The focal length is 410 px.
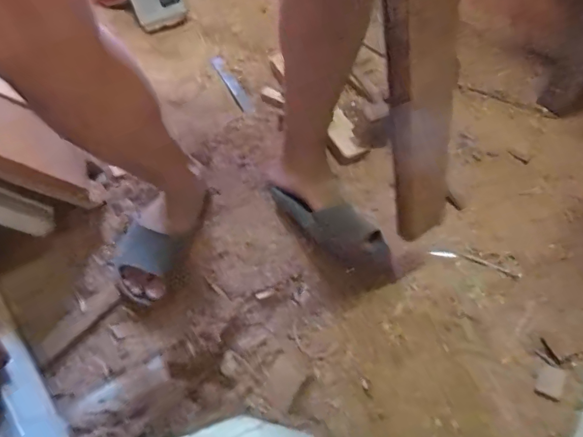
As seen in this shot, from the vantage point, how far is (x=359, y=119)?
0.87m

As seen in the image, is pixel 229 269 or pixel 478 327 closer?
pixel 478 327

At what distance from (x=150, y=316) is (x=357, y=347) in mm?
350

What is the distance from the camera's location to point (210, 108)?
2.993 ft

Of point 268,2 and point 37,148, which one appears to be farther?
point 268,2

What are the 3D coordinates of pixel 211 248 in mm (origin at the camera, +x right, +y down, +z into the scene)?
(-145, 55, 757)

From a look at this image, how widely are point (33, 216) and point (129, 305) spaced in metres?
0.22

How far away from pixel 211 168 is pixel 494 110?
630mm

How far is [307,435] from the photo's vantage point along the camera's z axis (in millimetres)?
600

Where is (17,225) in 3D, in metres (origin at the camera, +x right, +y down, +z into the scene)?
(-0.449, 0.012, 0.701)

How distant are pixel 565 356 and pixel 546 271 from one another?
149 mm

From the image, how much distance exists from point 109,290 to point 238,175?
31.6 centimetres

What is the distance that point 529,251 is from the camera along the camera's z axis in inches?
28.24

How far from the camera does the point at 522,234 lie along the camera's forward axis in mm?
741

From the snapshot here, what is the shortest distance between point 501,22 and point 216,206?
2.505 ft

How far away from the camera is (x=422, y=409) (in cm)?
61.1

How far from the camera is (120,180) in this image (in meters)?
0.82

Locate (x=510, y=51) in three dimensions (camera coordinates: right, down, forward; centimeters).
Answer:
(49.9, -38.1, 90.3)

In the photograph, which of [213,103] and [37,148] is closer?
[37,148]

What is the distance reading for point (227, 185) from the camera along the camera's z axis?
82.3cm

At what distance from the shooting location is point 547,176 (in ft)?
2.51

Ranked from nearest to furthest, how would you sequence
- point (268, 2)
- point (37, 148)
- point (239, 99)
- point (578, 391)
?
point (578, 391), point (37, 148), point (239, 99), point (268, 2)

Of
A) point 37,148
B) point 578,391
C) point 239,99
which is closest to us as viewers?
point 578,391
